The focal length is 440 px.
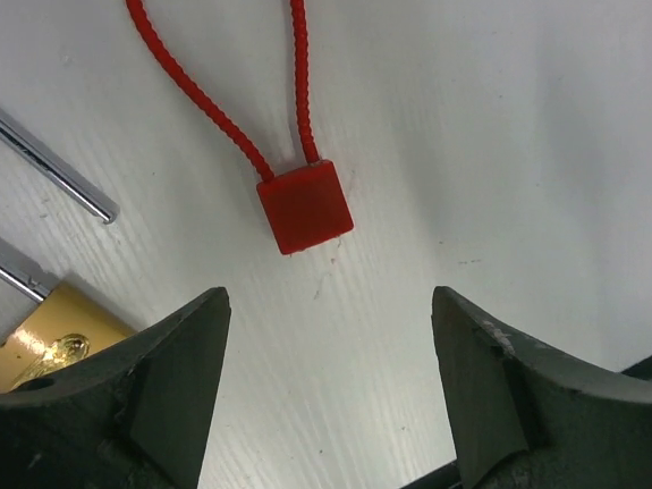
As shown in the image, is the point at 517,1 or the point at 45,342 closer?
the point at 45,342

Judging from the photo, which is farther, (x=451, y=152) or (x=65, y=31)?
(x=451, y=152)

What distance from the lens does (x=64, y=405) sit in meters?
0.061

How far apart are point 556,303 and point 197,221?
210 mm

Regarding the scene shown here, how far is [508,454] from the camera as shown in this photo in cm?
8.4

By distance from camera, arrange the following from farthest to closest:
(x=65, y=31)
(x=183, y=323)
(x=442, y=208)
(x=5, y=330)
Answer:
1. (x=442, y=208)
2. (x=5, y=330)
3. (x=65, y=31)
4. (x=183, y=323)

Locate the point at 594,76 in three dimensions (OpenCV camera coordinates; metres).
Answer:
(0.137, -0.086, 0.219)

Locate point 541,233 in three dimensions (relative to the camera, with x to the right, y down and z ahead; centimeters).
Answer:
(11.9, -0.6, 24.1)

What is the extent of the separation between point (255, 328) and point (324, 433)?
78 mm

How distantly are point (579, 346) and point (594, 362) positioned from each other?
2.1 centimetres

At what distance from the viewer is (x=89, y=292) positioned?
18.5 centimetres

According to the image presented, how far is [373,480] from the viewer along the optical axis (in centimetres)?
26.3

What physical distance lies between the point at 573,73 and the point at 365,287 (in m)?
0.149

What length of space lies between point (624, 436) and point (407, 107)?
0.556 feet

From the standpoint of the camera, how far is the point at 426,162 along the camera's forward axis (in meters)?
0.209

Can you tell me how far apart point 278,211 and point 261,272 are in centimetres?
3.6

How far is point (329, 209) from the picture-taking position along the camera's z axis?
182mm

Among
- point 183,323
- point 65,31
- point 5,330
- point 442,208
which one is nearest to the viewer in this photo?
point 183,323

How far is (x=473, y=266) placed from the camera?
235 mm

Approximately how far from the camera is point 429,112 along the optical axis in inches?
7.93

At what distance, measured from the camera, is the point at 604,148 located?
23.5 centimetres

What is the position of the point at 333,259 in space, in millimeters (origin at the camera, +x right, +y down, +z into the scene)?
(4, 7, 211)

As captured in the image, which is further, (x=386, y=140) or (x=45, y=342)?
(x=386, y=140)
